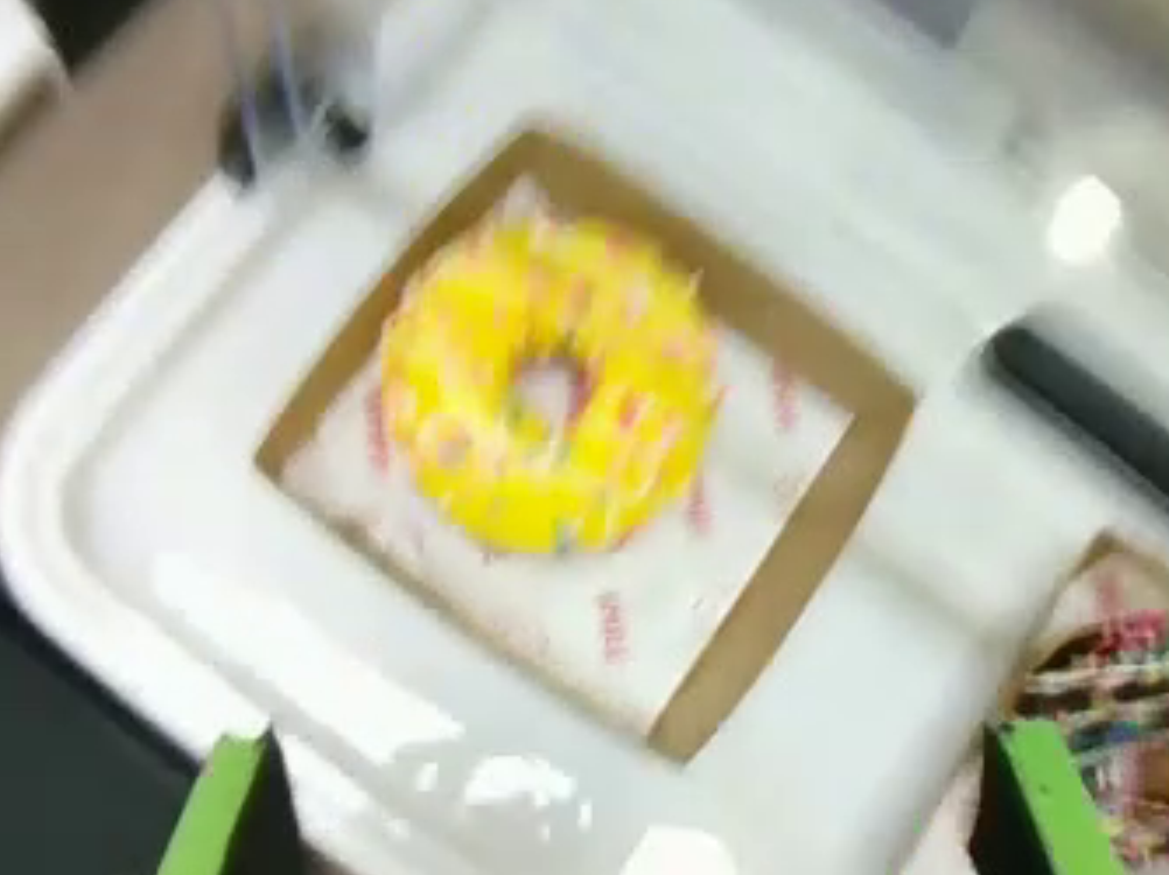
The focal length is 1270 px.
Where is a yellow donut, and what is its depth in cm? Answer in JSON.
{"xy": [551, 355], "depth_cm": 35.0}
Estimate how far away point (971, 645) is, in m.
0.377
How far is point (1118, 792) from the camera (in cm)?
34.1
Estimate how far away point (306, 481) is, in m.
0.340
